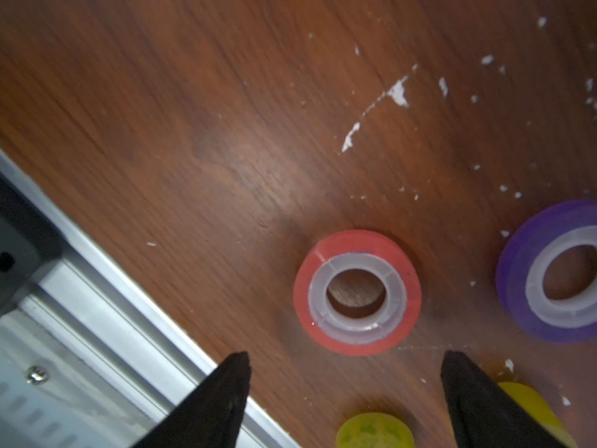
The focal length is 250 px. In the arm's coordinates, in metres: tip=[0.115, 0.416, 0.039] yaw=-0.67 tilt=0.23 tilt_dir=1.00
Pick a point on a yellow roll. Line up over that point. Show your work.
Yellow roll: pixel (374, 431)
Going straight down, the gripper lands at: (335, 341)
Offset right in the image: about 0.019 m
Offset up in the image: about -0.049 m
Image right, in the arm's axes = (cos(yaw), sin(yaw)) = (cos(-0.67), sin(-0.67)) = (0.784, -0.621)
Image up, in the arm's axes = (-sin(yaw), cos(yaw)) = (0.621, 0.784)
Move = offset right * image right + offset up * image up = 0.019 * (0.784, -0.621) + (-0.049) * (0.621, 0.784) = (-0.016, -0.050) m
New position = tip + move = (0.115, 0.416) + (-0.016, -0.050) = (0.099, 0.366) m
Length of the move = sqrt((-0.016)^2 + (-0.050)^2) = 0.052 m
Lined up before the move (within 0.02 m)? 0.052 >= 0.02, so no
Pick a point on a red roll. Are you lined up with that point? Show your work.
Red roll: pixel (358, 291)
Going straight down, the gripper lands at: (335, 341)
Offset right in the image: about 0.009 m
Offset up in the image: about 0.020 m
Image right, in the arm's axes = (cos(yaw), sin(yaw)) = (cos(-0.67), sin(-0.67)) = (0.784, -0.621)
Image up, in the arm's axes = (-sin(yaw), cos(yaw)) = (0.621, 0.784)
Move = offset right * image right + offset up * image up = 0.009 * (0.784, -0.621) + 0.020 * (0.621, 0.784) = (0.019, 0.010) m
New position = tip + move = (0.115, 0.416) + (0.019, 0.010) = (0.134, 0.426) m
Length of the move = sqrt(0.019^2 + 0.010^2) = 0.021 m
Lined up (within 0.02 m)? 0.021 >= 0.02, so no
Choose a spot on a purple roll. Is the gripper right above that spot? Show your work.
Purple roll: pixel (579, 271)
Going straight down, the gripper lands at: (335, 341)
Offset right in the image: about 0.102 m
Offset up in the image: about 0.030 m
Image right, in the arm's axes = (cos(yaw), sin(yaw)) = (cos(-0.67), sin(-0.67)) = (0.784, -0.621)
Image up, in the arm's axes = (-sin(yaw), cos(yaw)) = (0.621, 0.784)
Move = offset right * image right + offset up * image up = 0.102 * (0.784, -0.621) + 0.030 * (0.621, 0.784) = (0.099, -0.040) m
New position = tip + move = (0.115, 0.416) + (0.099, -0.040) = (0.214, 0.376) m
Length of the move = sqrt(0.099^2 + (-0.040)^2) = 0.107 m
Lined up (within 0.02 m)? 0.107 >= 0.02, so no
